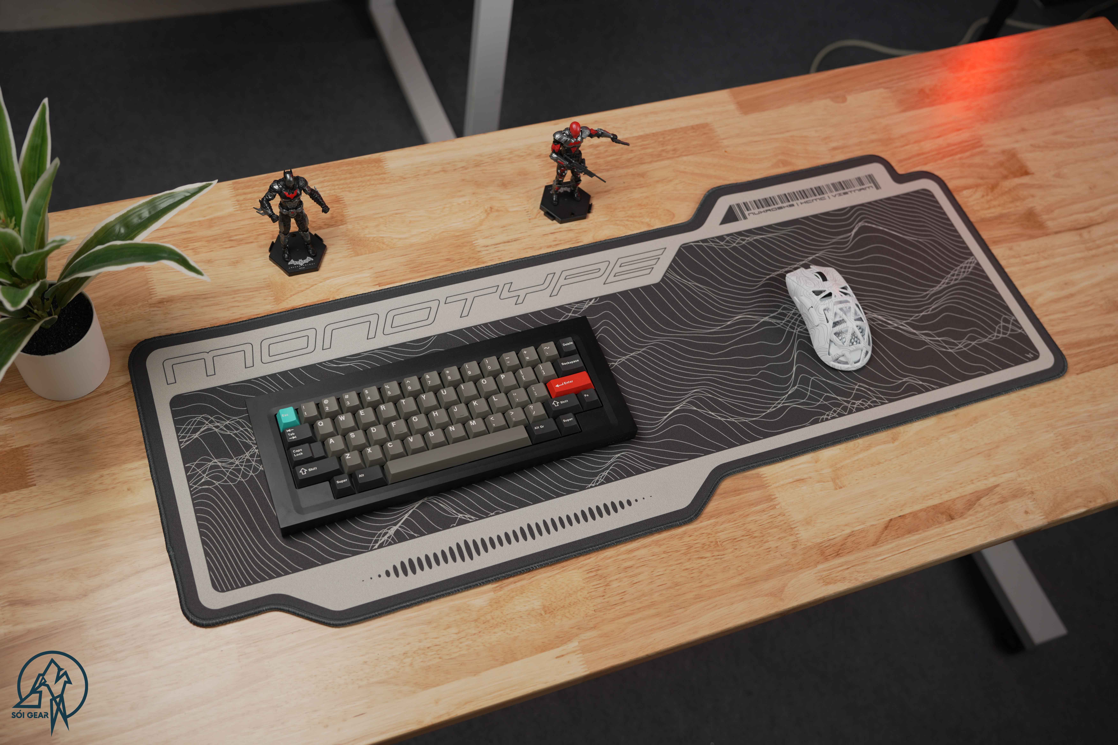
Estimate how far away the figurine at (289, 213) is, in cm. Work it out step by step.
Opposite edges: (272, 181), (314, 253)
Actual size ≈ 8.0 cm
Apparent size = sqrt((314 - 272)^2 + (253 - 181)^2) = 83 px
Focal length ≈ 1180 px
Depth = focal length * actual size / apparent size = 1180 * 8.0 / 83 = 113.7 cm
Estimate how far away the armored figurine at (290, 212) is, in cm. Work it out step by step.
Opposite edges: (271, 182), (314, 254)
Actual size ≈ 8.0 cm
Apparent size = sqrt((314 - 271)^2 + (254 - 182)^2) = 84 px
Depth = focal length * actual size / apparent size = 1180 * 8.0 / 84 = 112.4 cm
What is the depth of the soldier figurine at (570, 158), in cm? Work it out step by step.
Opposite edges: (600, 128), (548, 216)
Actual size ≈ 10.6 cm
Apparent size = sqrt((600 - 548)^2 + (216 - 128)^2) = 102 px
Depth = focal length * actual size / apparent size = 1180 * 10.6 / 102 = 122.6 cm
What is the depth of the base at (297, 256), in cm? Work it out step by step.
Opposite edges: (268, 251), (325, 251)
Actual size ≈ 5.7 cm
Apparent size = 325 - 268 = 57 px
Depth = focal length * actual size / apparent size = 1180 * 5.7 / 57 = 118.0 cm
